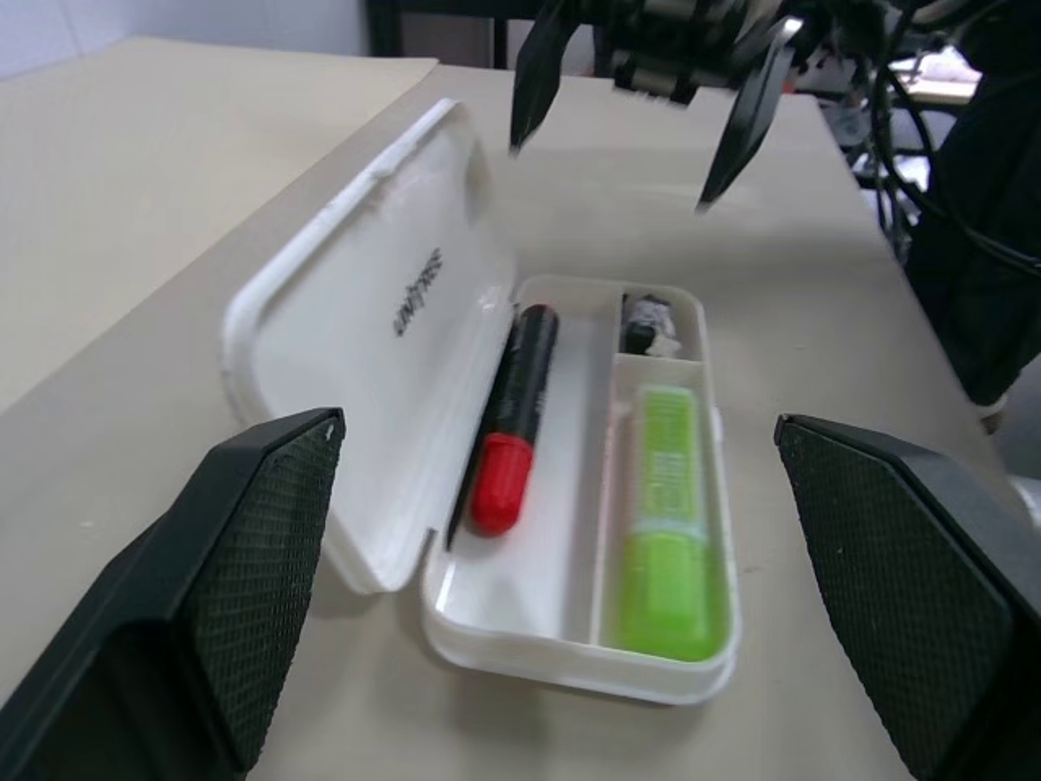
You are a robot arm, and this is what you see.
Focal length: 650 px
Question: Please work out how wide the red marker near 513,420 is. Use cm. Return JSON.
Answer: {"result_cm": 1.5}

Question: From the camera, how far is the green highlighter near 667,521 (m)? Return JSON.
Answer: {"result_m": 0.186}

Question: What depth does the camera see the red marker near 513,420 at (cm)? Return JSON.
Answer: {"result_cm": 21.5}

